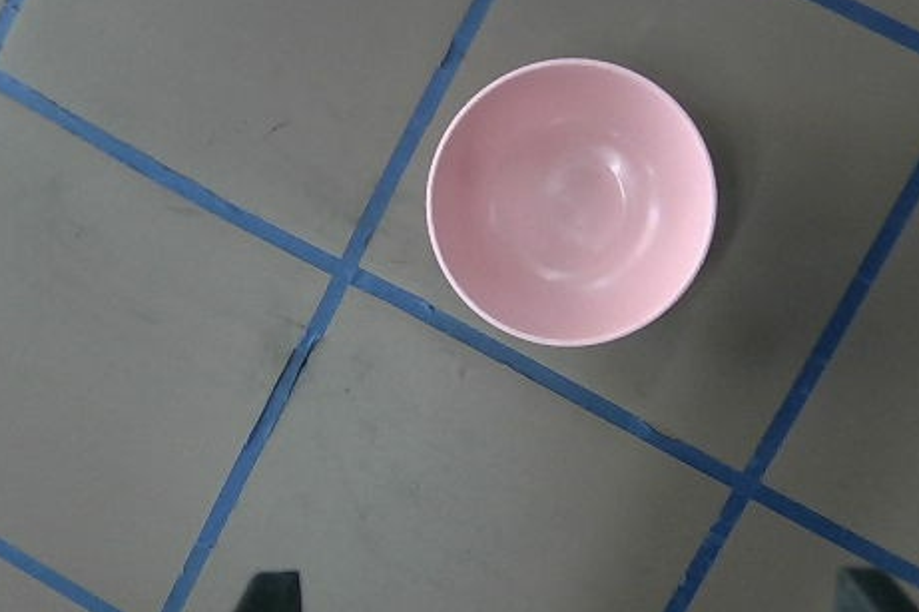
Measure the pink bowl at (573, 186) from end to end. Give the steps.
True span ≈ 13.4 cm
Opposite edges: (571, 58), (571, 345)
Apparent span = 345 − 58 = 287 px
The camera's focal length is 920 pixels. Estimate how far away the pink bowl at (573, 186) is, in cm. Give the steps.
Distance from the camera = focal length × true span ÷ apparent span = 920 × 13.4 ÷ 287 = 43.0 cm
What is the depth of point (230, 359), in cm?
51.1
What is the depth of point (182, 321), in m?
0.51
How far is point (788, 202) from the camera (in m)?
0.47
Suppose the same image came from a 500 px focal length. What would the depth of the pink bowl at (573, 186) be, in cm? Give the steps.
Distance from the camera = focal length × true span ÷ apparent span = 500 × 13.4 ÷ 287 = 23.3 cm
